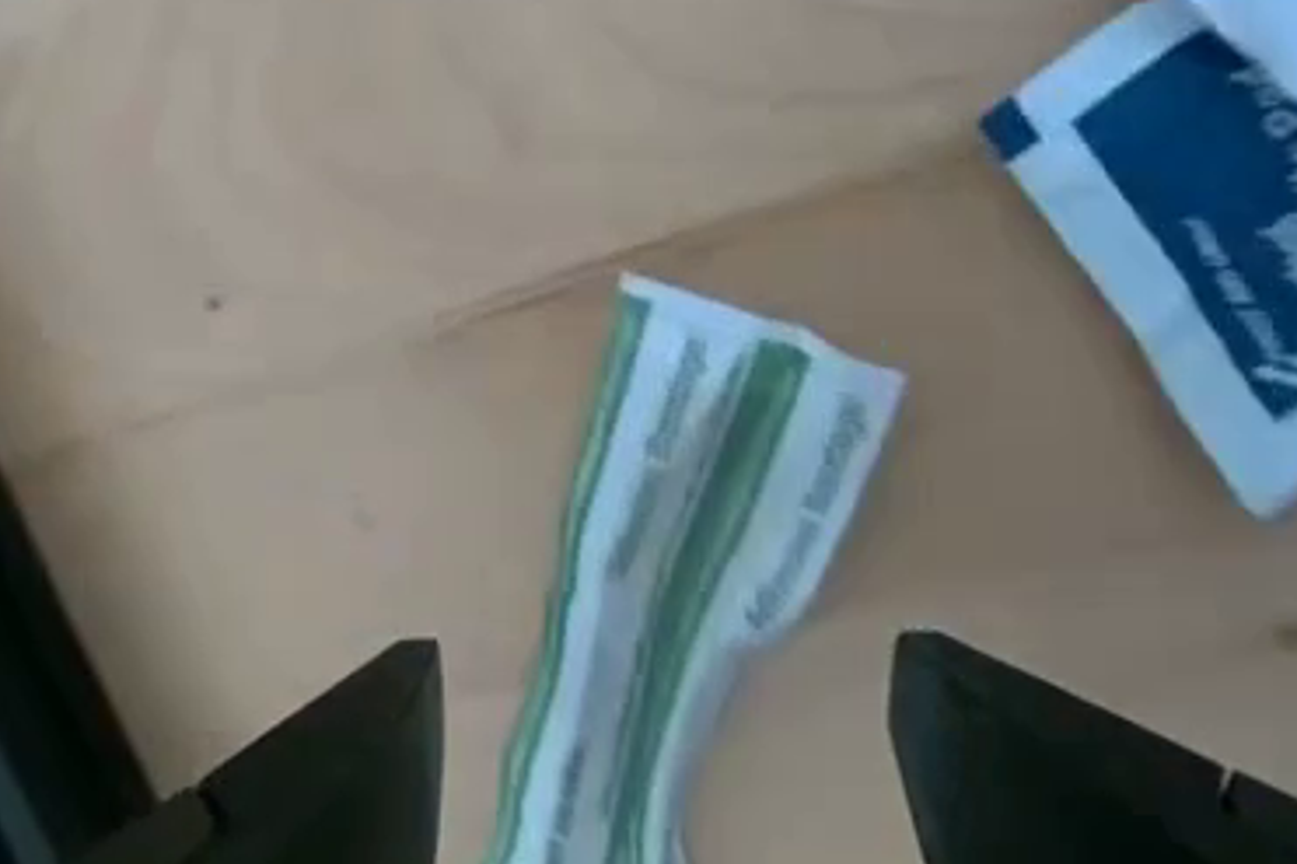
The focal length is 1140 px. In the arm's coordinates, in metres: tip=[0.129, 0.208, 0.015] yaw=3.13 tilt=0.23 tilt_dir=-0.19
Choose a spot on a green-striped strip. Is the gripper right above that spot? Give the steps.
Green-striped strip: at (672, 624)
Going straight down, the gripper lands at: (688, 580)
Gap right in the image ≈ -0.002 m
Gap up in the image ≈ -0.006 m
Image right, in the arm's axes = (cos(yaw), sin(yaw)) = (cos(3.13), sin(3.13)) = (-1.000, 0.012)
Image up, in the arm's axes = (-sin(yaw), cos(yaw)) = (-0.012, -1.000)
Move = gap right × image right + gap up × image up = -0.002 × (-1.000, 0.012) + (-0.006) × (-0.012, -1.000) = (0.002, 0.006) m
Target = tip + move = (0.129, 0.208) + (0.002, 0.006) = (0.131, 0.214) m
Distance to move = √(0.002² + 0.006²) = 0.006 m
Lined up (within 0.02 m)? 0.006 < 0.02, so yes
